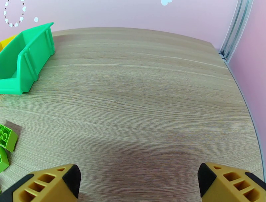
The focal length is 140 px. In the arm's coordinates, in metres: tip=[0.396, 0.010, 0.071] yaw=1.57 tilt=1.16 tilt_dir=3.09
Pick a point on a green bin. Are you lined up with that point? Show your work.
Green bin: at (23, 63)
Going straight down, the gripper lands at: (134, 184)
Gap right in the image ≈ -0.196 m
Gap up in the image ≈ 0.142 m
Image right, in the arm's axes = (cos(yaw), sin(yaw)) = (cos(1.57), sin(1.57)) = (0.001, 1.000)
Image up, in the arm's axes = (-sin(yaw), cos(yaw)) = (-1.000, 0.001)
Move = gap right * image right + gap up * image up = -0.196 * (0.001, 1.000) + 0.142 * (-1.000, 0.001) = (-0.142, -0.196) m
Goal = tip + move = (0.396, 0.010) + (-0.142, -0.196) = (0.254, -0.186) m
Length of the move = sqrt((-0.142)^2 + (-0.196)^2) = 0.242 m
Lined up (within 0.02 m)? 0.242 >= 0.02, so no
